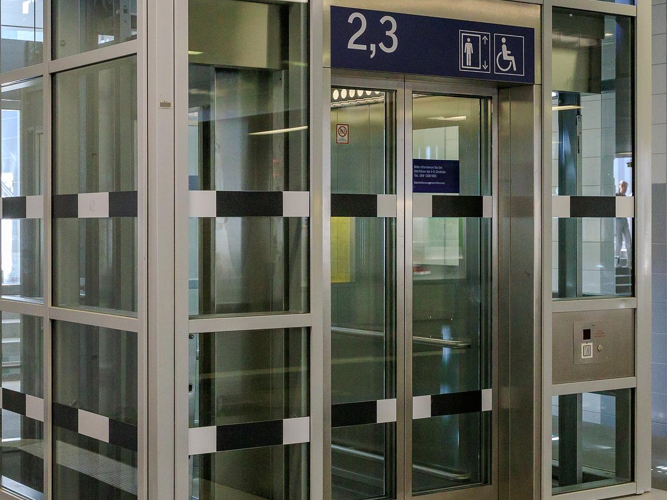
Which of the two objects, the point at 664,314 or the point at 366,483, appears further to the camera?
the point at 664,314

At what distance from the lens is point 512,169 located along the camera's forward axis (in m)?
5.53

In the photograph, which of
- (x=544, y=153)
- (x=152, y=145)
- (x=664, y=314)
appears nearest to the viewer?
(x=152, y=145)

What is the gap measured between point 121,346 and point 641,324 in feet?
8.91

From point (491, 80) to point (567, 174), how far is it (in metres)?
0.65

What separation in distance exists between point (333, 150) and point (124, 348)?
4.16 ft

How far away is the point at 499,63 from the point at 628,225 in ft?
3.84

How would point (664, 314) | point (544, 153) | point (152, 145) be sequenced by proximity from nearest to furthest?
1. point (152, 145)
2. point (544, 153)
3. point (664, 314)

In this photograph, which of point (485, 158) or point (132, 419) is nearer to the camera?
point (132, 419)

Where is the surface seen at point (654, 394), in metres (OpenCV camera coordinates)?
(2.39, 1.07, 8.27)

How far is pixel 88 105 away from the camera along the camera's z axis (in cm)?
501

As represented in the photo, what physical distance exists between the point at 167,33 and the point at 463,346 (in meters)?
2.15

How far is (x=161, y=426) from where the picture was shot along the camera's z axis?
14.8 feet

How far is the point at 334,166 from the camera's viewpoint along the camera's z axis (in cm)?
505

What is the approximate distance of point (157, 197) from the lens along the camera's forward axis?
4.47 meters

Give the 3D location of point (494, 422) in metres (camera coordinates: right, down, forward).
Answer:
(0.81, 0.86, 5.61)

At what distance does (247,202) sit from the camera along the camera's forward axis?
4.65 meters

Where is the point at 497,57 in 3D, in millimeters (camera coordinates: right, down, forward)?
(782, -916, 5284)

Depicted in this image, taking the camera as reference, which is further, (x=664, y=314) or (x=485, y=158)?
(x=664, y=314)

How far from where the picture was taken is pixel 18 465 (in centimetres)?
568

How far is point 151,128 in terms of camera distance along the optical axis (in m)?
4.49

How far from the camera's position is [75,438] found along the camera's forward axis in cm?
516

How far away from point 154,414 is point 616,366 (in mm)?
2514
